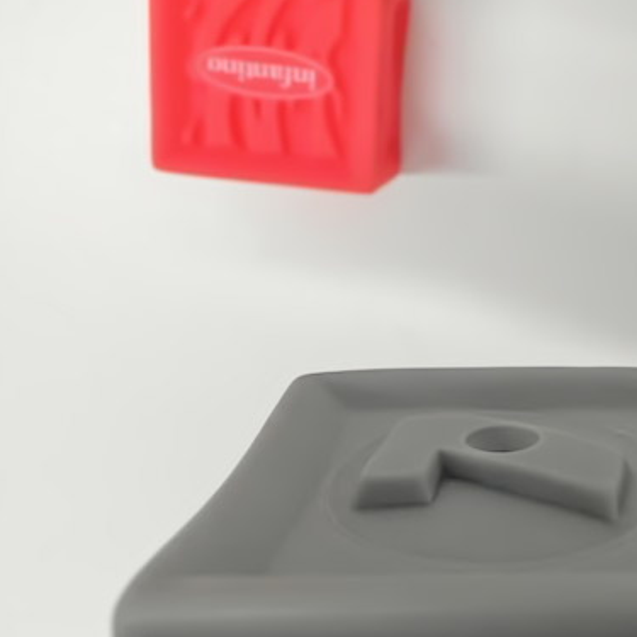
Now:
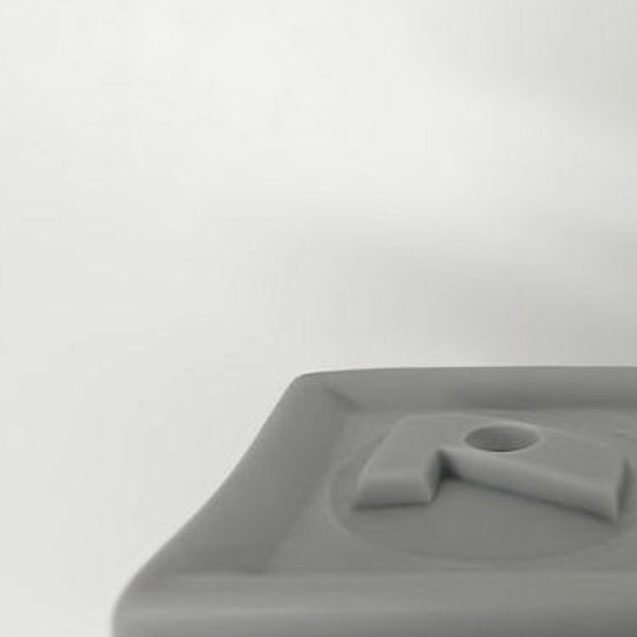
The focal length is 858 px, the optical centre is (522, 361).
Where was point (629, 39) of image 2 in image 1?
out of view
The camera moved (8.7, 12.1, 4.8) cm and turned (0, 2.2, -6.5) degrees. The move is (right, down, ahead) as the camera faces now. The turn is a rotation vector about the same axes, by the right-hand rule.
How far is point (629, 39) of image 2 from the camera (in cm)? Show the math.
Match in image 1: out of view, so can't triangulate
Depth by eye ≈ 24.0 cm
